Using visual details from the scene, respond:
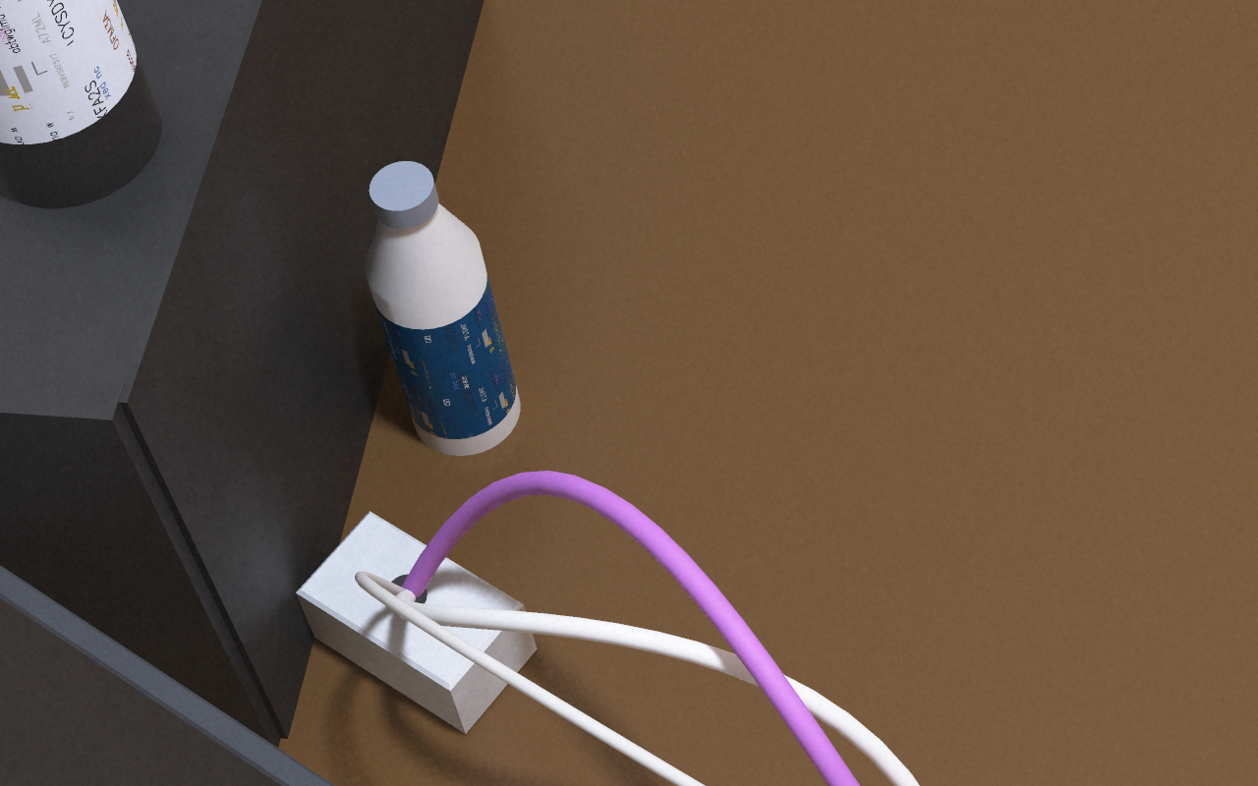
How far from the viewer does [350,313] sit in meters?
1.240

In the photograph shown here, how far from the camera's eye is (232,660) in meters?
1.110

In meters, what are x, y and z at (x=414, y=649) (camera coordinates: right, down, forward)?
(-0.099, 0.119, 1.151)

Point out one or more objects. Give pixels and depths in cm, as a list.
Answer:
- bottle (438,315): 117.6 cm

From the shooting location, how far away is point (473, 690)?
45.57 inches

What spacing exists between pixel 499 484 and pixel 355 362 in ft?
0.666

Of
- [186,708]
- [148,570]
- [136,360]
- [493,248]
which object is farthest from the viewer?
[493,248]

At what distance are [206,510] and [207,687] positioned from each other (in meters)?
0.114

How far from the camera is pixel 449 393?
122.5 cm

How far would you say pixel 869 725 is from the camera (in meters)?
1.152

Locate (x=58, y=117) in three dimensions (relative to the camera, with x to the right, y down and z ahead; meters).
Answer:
(-0.226, -0.109, 0.985)

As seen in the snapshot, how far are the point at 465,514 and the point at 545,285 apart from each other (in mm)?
252

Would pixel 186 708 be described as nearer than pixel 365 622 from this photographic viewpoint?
Yes

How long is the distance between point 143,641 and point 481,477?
0.719 feet

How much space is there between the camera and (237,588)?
1.100 metres

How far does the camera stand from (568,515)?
1.240m

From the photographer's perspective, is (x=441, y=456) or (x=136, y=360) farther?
(x=441, y=456)

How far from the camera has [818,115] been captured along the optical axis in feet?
4.516
